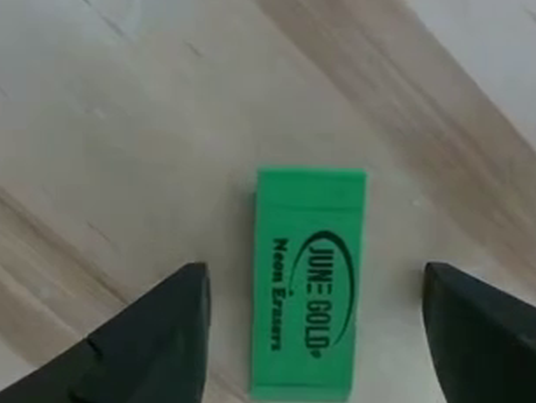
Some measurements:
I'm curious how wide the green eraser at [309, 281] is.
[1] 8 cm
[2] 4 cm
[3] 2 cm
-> [3]
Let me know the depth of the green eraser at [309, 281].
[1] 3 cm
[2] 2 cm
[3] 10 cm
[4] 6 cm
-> [3]
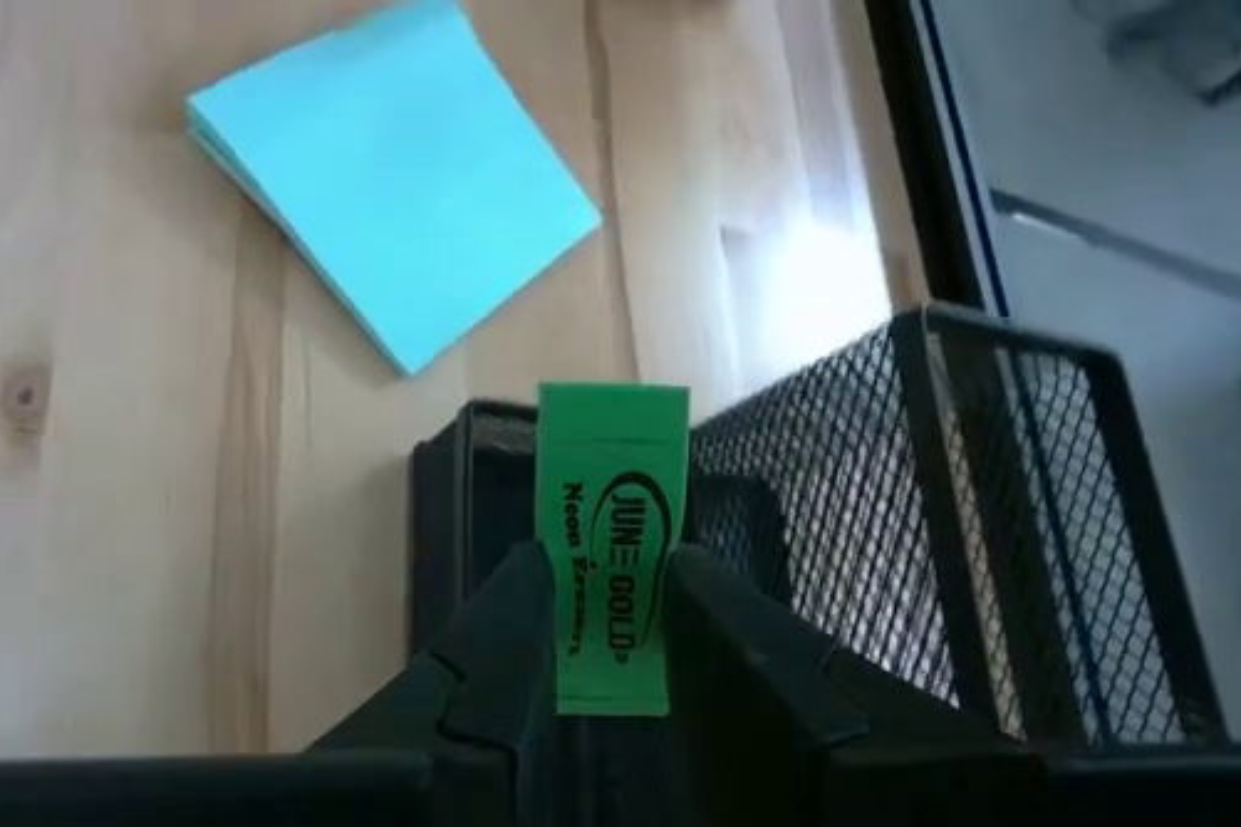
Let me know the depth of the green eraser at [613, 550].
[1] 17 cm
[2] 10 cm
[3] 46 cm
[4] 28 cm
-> [2]
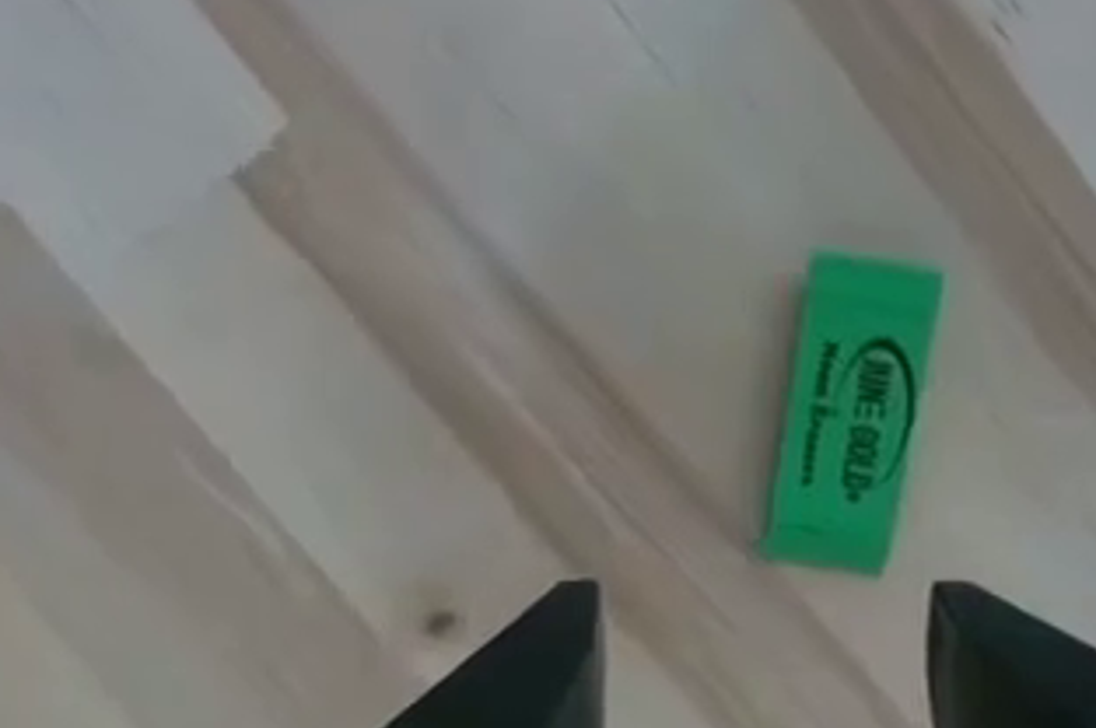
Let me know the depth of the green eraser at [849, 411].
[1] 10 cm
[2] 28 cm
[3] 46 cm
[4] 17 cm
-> [4]
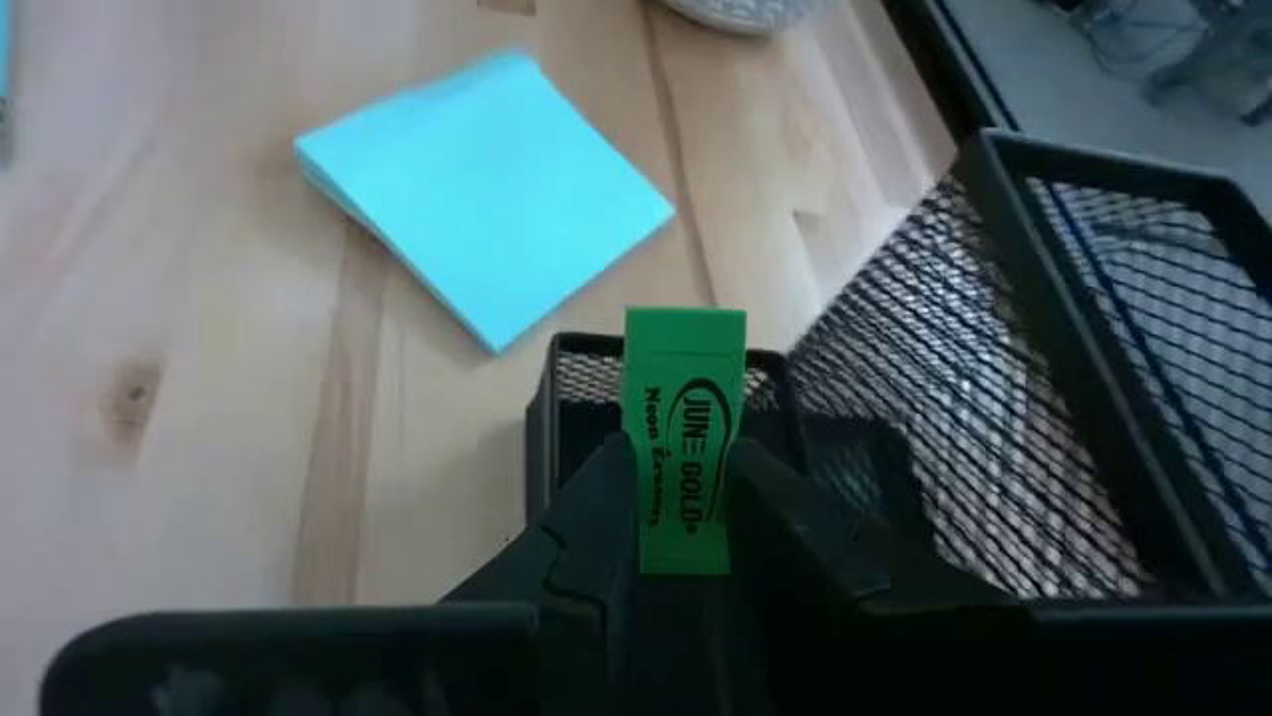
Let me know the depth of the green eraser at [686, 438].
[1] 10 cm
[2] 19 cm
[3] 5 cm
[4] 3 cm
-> [1]
